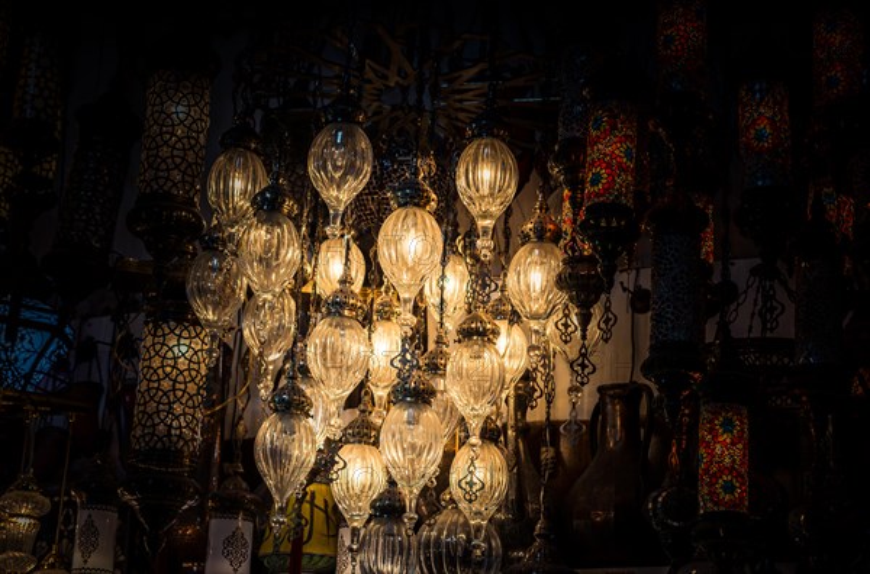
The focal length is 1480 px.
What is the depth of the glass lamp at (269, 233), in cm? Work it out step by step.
Endpoints: (253, 198), (289, 282)
True size: about 27.9 cm
Size in the image = sqrt((289 - 253)^2 + (282 - 198)^2) = 91 px
Depth = focal length * true size / size in the image = 1480 * 27.9 / 91 = 453.8 cm
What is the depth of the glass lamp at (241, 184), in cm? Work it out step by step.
Endpoints: (250, 126), (215, 224)
True size: about 33.0 cm
Size in the image = sqrt((250 - 215)^2 + (224 - 126)^2) = 104 px
Depth = focal length * true size / size in the image = 1480 * 33.0 / 104 = 469.6 cm
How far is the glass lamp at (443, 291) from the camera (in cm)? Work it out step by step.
Endpoints: (457, 253), (446, 327)
True size: about 25.3 cm
Size in the image = sqrt((457 - 446)^2 + (327 - 253)^2) = 75 px
Depth = focal length * true size / size in the image = 1480 * 25.3 / 75 = 499.3 cm
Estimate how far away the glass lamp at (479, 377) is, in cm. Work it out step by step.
Endpoints: (474, 311), (474, 444)
True size: about 39.7 cm
Size in the image = 444 - 311 = 133 px
Depth = focal length * true size / size in the image = 1480 * 39.7 / 133 = 441.8 cm
